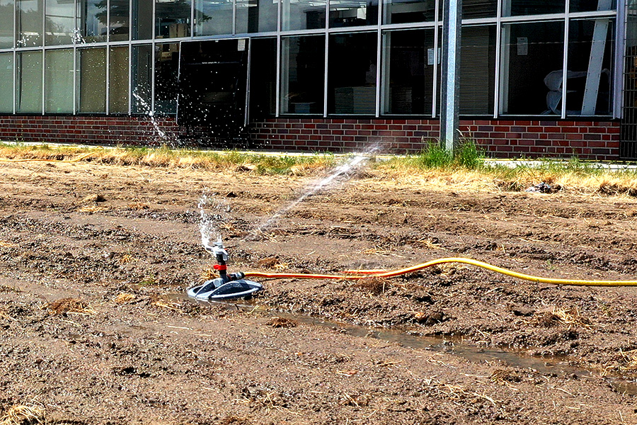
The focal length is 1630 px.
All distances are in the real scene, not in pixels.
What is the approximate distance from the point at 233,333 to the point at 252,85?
76.4ft

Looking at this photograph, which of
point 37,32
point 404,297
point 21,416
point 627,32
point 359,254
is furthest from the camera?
point 37,32

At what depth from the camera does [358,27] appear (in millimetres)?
29169

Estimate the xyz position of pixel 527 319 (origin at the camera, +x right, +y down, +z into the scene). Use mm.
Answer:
(1137, 579, 8860)

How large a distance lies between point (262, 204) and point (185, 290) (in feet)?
19.1

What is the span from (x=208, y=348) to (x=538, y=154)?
61.5ft

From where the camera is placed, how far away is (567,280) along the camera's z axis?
32.3 ft

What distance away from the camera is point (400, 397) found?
21.5ft

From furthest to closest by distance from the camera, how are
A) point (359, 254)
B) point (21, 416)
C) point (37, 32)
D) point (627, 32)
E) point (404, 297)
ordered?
1. point (37, 32)
2. point (627, 32)
3. point (359, 254)
4. point (404, 297)
5. point (21, 416)

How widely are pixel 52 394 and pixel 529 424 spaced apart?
1889 millimetres

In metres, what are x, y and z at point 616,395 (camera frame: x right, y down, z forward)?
(1.23, 0.76, 6.76)

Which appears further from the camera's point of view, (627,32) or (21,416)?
(627,32)

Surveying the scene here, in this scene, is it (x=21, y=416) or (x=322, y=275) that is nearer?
(x=21, y=416)

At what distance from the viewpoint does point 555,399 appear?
6626 millimetres

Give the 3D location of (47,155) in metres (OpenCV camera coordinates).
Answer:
(-4.74, -1.00, 28.50)

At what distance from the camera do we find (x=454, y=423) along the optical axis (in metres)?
6.05

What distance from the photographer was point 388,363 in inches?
296

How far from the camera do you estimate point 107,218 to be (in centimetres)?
1486

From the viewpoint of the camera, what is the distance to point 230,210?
51.6 ft

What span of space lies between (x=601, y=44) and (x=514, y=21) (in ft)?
6.18

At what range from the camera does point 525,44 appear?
26.1 m

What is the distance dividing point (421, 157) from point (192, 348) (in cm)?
1372

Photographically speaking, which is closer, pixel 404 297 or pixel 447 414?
pixel 447 414
